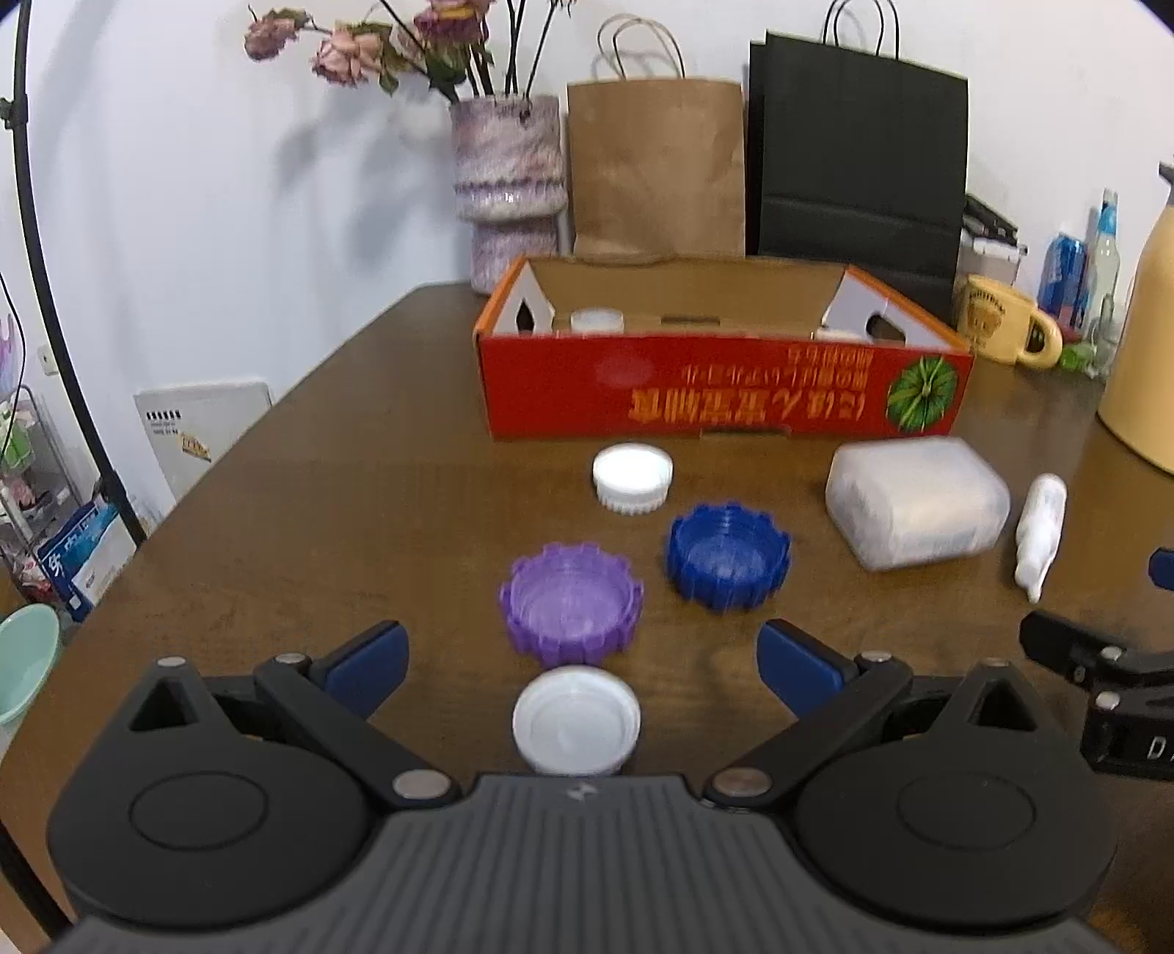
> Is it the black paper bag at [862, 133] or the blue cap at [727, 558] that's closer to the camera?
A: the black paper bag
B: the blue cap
B
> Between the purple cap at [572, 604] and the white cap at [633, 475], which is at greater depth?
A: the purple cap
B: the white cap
B
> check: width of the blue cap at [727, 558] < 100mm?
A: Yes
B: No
A
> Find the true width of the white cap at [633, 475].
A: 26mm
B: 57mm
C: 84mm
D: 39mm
D
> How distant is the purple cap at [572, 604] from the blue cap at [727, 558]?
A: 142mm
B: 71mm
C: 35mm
B
